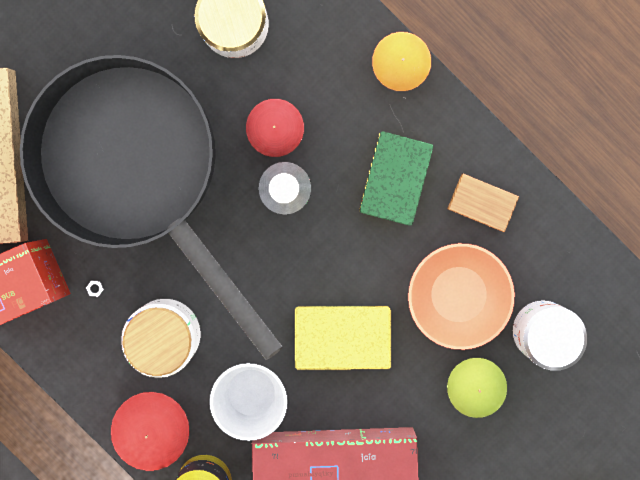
Question: I need to know if the jar @ (160, 338) is closer than 4 ft to the camera. Return a boolean.
Answer: False

Question: Guess how far the bottle @ (284, 188) is from the lens. No need to be exact.
Answer: 6 ft

Question: What's the depth to the sponge @ (342, 337)? No need to be exact.
Answer: 7 ft

Question: From this vantage point, how far off is the can @ (550, 335)? No need to be exact.
Answer: 7 ft

Question: From where this photo was taken, how far away is the spot at pixel (190, 204)? No need to be exact.
Answer: 7 ft

Question: what is distance of the spot at pixel (429, 134) to the camera
No need to be exact.
Answer: 7 ft

Question: So how far away from us is the spot at pixel (45, 170) in this picture? No need to be exact.
Answer: 7 ft

